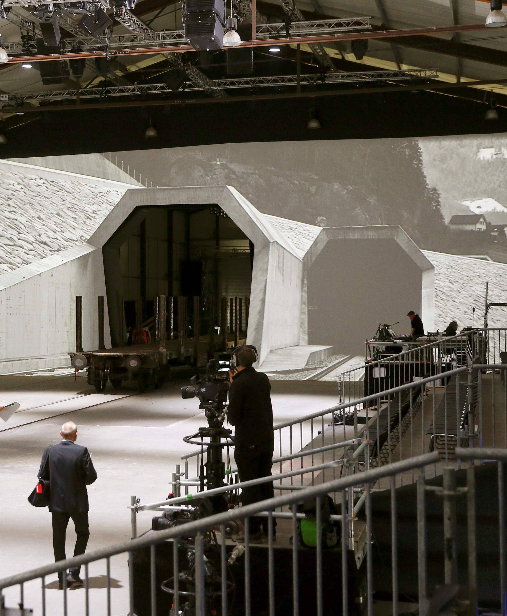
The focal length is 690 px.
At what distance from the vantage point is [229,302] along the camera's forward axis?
37.1 metres

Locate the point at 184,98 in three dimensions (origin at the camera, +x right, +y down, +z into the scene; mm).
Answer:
(-2357, -7112, 23562)

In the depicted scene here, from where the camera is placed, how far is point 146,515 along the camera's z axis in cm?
759

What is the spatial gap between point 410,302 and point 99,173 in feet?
40.6

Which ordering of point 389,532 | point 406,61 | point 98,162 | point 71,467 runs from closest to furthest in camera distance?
point 71,467 < point 389,532 < point 406,61 < point 98,162

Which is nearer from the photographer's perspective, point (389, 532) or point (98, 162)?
point (389, 532)

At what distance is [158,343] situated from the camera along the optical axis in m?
21.6

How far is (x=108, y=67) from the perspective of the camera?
64.1ft

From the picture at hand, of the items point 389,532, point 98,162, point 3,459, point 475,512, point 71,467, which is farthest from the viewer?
point 98,162

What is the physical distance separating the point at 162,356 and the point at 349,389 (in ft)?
27.7

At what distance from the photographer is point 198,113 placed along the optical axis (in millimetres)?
24156

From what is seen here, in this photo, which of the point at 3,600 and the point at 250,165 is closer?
the point at 3,600

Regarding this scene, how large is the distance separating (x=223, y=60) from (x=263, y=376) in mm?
13722

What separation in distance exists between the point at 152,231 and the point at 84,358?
15157mm

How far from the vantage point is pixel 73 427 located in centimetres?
608

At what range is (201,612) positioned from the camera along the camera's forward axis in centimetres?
312

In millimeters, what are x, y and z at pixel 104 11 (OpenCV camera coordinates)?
(-2884, -5723, 13383)

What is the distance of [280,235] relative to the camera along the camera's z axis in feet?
78.3

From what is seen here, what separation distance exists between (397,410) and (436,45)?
11749 millimetres

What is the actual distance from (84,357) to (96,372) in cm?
62

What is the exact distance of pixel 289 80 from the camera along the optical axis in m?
23.2

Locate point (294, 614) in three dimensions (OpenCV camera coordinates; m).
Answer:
(0.18, 1.36, 3.06)
